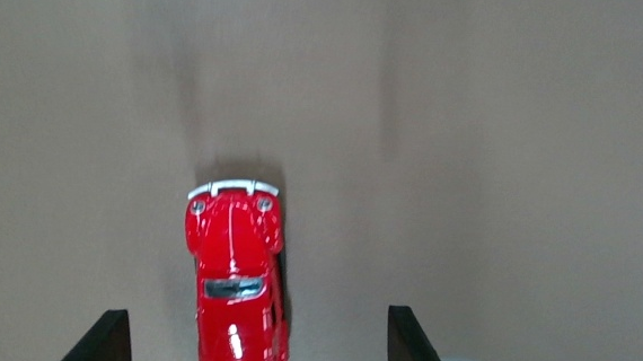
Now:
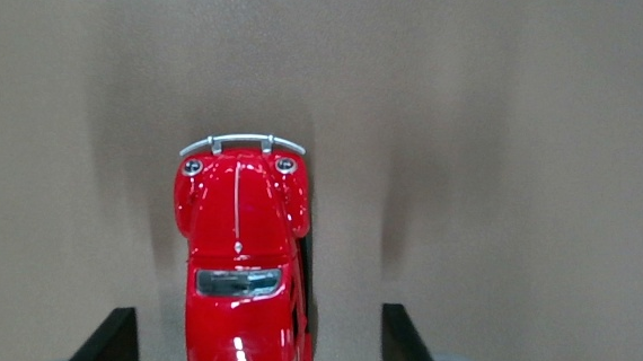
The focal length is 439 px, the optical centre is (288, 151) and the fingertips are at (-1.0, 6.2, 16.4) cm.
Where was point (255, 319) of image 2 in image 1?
[245, 313]
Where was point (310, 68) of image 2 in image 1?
[288, 127]
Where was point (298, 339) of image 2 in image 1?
[276, 324]
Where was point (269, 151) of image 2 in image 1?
[252, 194]
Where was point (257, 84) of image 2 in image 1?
[244, 142]
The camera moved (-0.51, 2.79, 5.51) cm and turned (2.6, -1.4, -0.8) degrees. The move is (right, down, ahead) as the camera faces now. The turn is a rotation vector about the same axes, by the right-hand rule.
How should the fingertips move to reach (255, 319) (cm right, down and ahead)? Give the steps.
In image 1: (245, 313)
Lens distortion: small
Without the rotation = (245, 313) rotated by (-2.6, 1.4, 0.8) degrees = (253, 335)
Disparity in y = 335 − 319 = 16 px
Pixels from centre = 335 − 151 = 184 px
Depth = (focal length × move down − pixels from centre × move ahead) / disparity = (439 × 2.79 − 184 × 5.51) / 16 = (1224.81 − 1013.84) / 16 = 210.97 / 16 = 13.2 cm
Right of the camera = (x − centre x) × depth / focal length = (255 − 288) × 13.2 / 439 = -1.0 cm
Down from the camera = (y − centre y) × depth / focal length = (319 − 151) × 13.2 / 439 = 5.1 cm
Offset = (right, down, depth) − fingertips = (-1.0, 5.1, 13.2) − (-1.0, 6.2, 16.4) = (0.0, -1.1, -3.2) cm
If I closed now, would that point be between the fingertips? maybe
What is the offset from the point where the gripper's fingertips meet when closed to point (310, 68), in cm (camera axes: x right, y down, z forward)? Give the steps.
In image 1: (288, 127)
Lens distortion: small
Without the rotation = (288, 127) rotated by (-2.6, 1.4, 0.8) degrees = (299, 147)
Disparity in y = 147 − 68 = 79 px
Pixels from centre = 147 − 151 = -4 px
Depth = (focal length × move down − pixels from centre × move ahead) / disparity = (439 × 2.79 − (-4) × 5.51) / 79 = (1224.81 − (-22.04)) / 79 = 1246.85 / 79 = 15.8 cm
Right of the camera = (x − centre x) × depth / focal length = (310 − 288) × 15.8 / 439 = 0.8 cm
Down from the camera = (y − centre y) × depth / focal length = (68 − 151) × 15.8 / 439 = -3.0 cm
Offset = (right, down, depth) − fingertips = (0.8, -3.0, 15.8) − (-1.0, 6.2, 16.4) = (1.8, -9.2, -0.6) cm
If I closed now, would that point be between the fingertips? no
